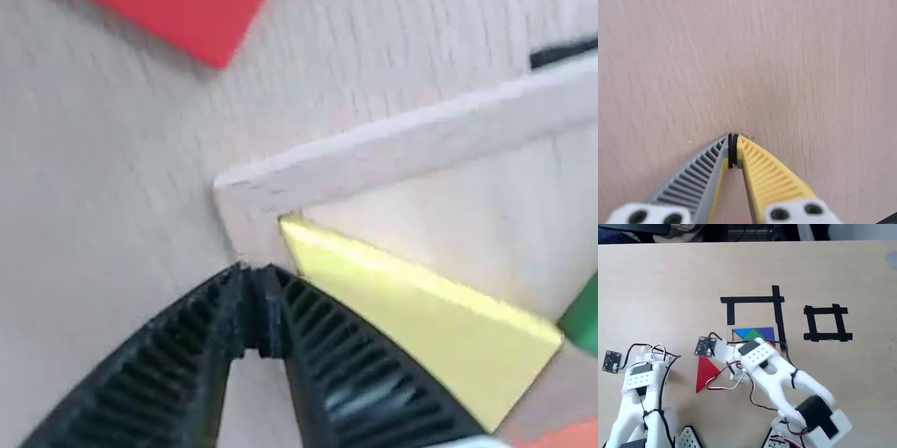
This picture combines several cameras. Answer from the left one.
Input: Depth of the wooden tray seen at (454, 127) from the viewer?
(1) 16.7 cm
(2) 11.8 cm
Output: 2
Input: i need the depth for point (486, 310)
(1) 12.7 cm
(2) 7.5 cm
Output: 1
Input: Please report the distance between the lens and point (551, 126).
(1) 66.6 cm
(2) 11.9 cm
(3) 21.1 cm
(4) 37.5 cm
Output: 2
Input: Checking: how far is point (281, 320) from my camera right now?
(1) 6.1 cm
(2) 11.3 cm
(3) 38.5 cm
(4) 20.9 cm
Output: 2
